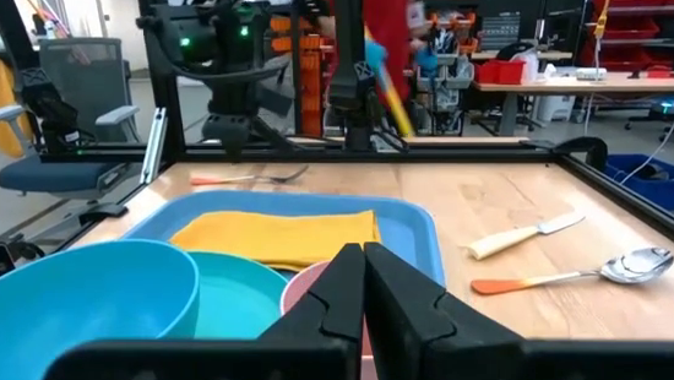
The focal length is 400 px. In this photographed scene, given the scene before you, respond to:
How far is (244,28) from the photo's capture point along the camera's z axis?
1.578 feet

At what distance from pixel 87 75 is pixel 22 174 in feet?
2.54

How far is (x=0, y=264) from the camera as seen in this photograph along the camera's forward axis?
0.36 meters

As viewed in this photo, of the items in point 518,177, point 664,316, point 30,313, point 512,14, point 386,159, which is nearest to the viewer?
point 30,313

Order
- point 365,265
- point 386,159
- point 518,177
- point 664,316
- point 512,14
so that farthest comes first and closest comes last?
point 512,14 > point 386,159 > point 518,177 > point 664,316 > point 365,265

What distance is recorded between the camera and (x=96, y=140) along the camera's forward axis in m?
0.82

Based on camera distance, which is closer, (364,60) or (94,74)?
(364,60)

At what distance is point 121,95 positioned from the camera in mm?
2065

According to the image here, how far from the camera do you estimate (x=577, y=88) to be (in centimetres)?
217.3

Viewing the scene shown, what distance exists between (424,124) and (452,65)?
0.36 m

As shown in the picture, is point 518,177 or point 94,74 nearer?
point 518,177

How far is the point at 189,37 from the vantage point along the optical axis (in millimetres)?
440

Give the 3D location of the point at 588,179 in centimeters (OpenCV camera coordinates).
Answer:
(40.5, -1.7, 64.9)

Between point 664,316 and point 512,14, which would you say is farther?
point 512,14

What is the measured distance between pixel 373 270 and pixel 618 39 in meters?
4.50

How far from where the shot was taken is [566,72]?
2446 millimetres

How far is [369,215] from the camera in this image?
506mm

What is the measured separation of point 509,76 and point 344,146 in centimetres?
180.5

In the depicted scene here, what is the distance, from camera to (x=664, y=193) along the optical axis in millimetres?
2431

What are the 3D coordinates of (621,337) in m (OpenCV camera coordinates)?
(0.245, 0.127, 0.347)

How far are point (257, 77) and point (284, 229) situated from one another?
0.20m

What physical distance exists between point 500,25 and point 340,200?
3.94 m

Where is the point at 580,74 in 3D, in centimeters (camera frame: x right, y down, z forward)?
(144.6, -68.9, 239.5)
